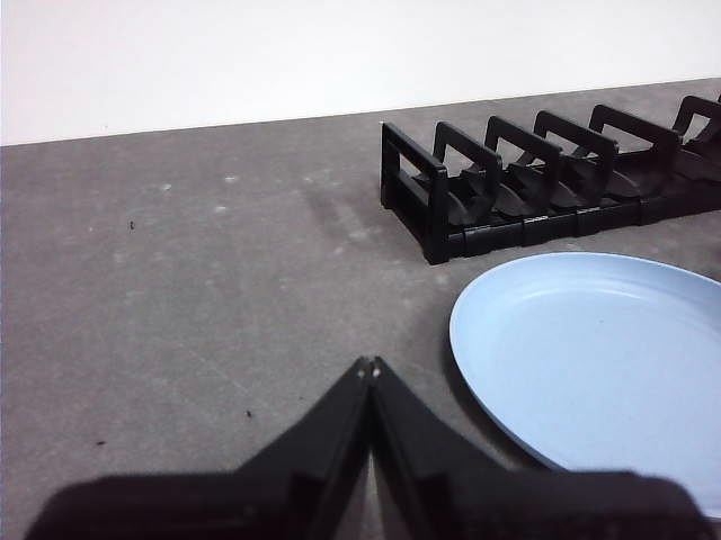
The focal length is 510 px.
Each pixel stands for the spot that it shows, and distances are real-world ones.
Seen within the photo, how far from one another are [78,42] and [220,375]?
516mm

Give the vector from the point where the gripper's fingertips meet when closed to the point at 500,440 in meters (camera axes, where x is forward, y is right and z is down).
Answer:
(0.125, 0.066, 0.058)

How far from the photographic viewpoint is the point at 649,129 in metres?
0.45

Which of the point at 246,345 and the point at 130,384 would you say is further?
the point at 246,345

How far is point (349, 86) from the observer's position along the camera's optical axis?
2.411ft

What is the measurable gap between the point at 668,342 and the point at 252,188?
1.266 feet

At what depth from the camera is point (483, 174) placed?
43.8 cm

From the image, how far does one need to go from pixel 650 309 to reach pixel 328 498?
32.3 cm

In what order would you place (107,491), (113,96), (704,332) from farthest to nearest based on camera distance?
(113,96) → (704,332) → (107,491)

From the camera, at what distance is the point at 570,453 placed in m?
0.25

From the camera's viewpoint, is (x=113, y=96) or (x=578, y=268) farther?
(x=113, y=96)

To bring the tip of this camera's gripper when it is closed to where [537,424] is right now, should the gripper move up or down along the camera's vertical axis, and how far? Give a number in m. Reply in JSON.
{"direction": "down", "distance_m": 0.052}

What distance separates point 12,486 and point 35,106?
0.54m

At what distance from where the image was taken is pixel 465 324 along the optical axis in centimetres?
31.0

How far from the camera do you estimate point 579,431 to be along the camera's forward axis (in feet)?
0.84

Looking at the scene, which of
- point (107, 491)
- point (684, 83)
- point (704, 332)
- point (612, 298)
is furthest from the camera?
point (684, 83)

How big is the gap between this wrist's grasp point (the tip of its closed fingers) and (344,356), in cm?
18.0

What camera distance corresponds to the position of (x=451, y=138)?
0.44 m

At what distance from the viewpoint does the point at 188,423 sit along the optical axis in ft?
0.87

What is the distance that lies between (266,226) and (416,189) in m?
0.14

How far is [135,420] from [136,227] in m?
0.23

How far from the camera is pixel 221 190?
51.6 cm

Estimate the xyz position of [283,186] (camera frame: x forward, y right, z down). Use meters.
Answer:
(0.525, -0.088, -0.087)

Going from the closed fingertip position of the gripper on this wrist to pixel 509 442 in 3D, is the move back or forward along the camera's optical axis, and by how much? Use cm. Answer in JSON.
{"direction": "forward", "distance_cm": 12.3}

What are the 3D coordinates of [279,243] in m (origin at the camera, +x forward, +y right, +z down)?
(0.425, -0.074, -0.023)

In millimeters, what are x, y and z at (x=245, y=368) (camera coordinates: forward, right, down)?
(301, -73, 57)

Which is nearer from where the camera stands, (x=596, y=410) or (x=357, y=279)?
(x=596, y=410)
